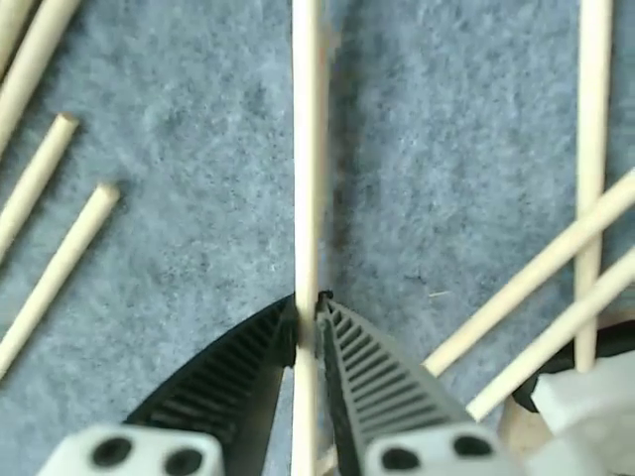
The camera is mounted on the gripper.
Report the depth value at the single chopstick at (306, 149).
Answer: 10.6 centimetres
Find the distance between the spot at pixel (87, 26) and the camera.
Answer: 10.2 centimetres
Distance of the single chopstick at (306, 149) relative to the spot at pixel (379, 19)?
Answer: 3.2 centimetres
